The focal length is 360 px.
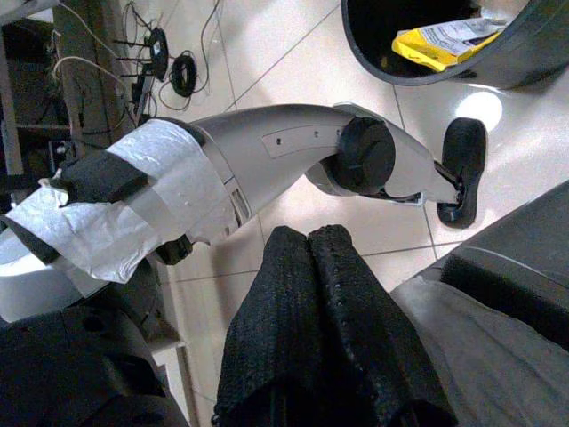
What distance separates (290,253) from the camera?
79mm

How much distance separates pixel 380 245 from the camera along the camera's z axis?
2.627 feet

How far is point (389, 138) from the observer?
1.291 ft

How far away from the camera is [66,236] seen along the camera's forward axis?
0.19 meters

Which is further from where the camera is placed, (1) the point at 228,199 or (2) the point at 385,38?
(2) the point at 385,38

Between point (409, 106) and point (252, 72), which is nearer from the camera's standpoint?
point (409, 106)

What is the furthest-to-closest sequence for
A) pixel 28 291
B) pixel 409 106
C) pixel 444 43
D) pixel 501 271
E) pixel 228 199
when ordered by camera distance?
pixel 409 106
pixel 444 43
pixel 228 199
pixel 28 291
pixel 501 271

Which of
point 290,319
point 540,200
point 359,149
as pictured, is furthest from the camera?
point 359,149

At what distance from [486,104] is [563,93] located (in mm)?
108

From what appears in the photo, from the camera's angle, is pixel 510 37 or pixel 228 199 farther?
pixel 510 37

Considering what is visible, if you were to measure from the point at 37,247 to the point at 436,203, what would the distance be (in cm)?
65.5

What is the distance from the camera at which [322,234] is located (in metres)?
0.10

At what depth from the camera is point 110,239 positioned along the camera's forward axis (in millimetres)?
199

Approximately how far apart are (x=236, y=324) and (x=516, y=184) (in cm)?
67.1

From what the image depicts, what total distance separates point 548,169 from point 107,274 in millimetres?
635

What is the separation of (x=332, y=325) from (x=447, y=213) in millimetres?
669

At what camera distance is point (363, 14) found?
0.50m

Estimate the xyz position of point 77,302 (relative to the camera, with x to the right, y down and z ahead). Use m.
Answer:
(-0.115, 0.052, 0.198)

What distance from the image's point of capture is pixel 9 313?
0.631ft

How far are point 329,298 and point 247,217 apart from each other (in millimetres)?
220

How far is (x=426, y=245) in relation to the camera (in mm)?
727

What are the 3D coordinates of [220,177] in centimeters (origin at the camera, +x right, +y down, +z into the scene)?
(-4.3, -2.2, 24.6)

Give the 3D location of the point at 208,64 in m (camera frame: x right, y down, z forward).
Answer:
(-0.275, -0.524, 1.296)
